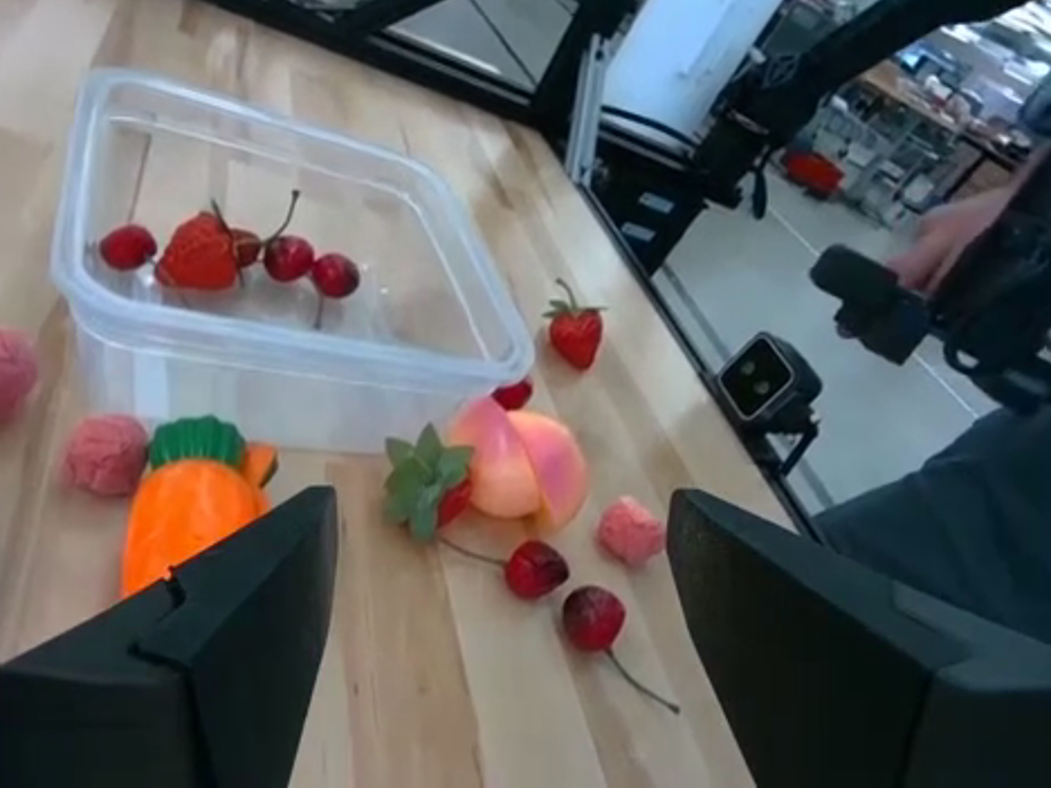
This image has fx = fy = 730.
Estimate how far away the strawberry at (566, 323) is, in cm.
43.8
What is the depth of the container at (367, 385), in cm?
26.2
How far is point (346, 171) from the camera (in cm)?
37.8
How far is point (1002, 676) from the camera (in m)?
0.055
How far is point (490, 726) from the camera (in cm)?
23.5
